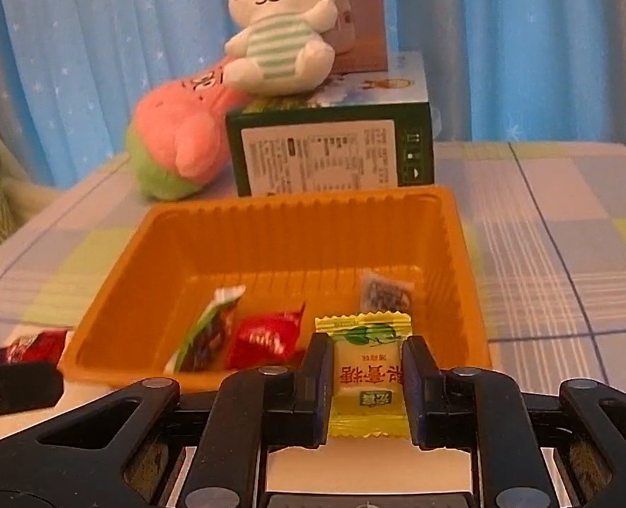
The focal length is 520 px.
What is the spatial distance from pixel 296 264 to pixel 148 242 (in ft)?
0.436

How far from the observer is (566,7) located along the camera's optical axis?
2.121ft

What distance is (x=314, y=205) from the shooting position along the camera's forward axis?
0.450 m

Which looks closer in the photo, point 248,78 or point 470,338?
point 470,338

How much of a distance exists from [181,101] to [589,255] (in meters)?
0.489

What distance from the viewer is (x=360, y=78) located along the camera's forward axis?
1.859 feet

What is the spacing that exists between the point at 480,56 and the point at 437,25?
10.2 centimetres

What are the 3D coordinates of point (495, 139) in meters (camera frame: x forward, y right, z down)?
(0.797, 0.289, -0.183)

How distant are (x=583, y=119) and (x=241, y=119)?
20.53 inches

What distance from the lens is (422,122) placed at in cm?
48.1

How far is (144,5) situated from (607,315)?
0.953 m

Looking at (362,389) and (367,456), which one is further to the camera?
(367,456)

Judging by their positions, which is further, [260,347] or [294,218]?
[294,218]

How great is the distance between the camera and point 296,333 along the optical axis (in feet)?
1.206

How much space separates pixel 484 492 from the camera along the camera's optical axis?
59 mm

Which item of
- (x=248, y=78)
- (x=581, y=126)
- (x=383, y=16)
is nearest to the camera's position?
(x=248, y=78)

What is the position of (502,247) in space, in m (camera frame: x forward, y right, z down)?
(0.478, 0.178, -0.005)

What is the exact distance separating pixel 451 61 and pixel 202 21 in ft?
1.523

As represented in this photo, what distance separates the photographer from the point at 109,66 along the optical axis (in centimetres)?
109.3

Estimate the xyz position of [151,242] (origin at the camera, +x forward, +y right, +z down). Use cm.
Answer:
(45.2, -14.2, -0.9)

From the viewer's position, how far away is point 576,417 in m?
0.077

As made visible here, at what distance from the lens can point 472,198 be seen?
0.568m

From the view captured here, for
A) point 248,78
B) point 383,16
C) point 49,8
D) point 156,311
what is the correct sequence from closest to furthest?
point 156,311 → point 248,78 → point 383,16 → point 49,8
